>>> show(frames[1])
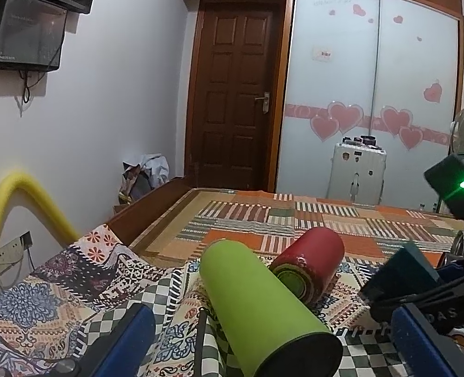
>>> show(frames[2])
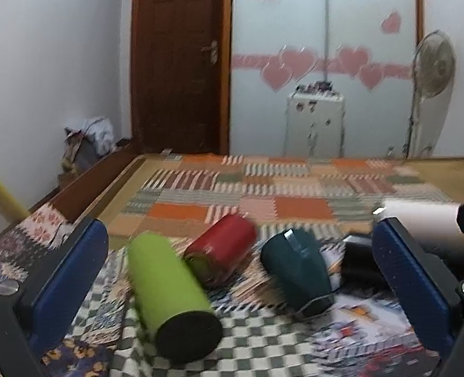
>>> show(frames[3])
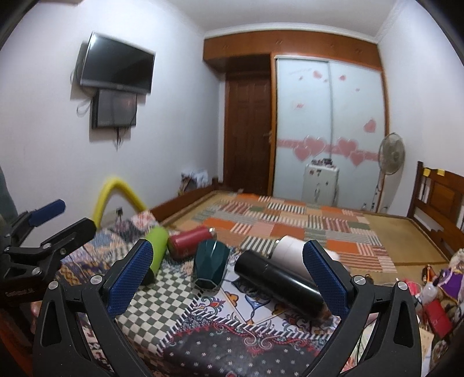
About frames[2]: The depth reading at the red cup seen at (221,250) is 37.1 cm.
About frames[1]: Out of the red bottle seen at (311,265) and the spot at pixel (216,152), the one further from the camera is the spot at pixel (216,152).
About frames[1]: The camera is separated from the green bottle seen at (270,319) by 16.0 cm.
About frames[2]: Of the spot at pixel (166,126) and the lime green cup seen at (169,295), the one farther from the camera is the spot at pixel (166,126).
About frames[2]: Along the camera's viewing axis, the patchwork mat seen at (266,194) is 111.4 cm out.
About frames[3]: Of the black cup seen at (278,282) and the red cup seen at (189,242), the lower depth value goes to the black cup.
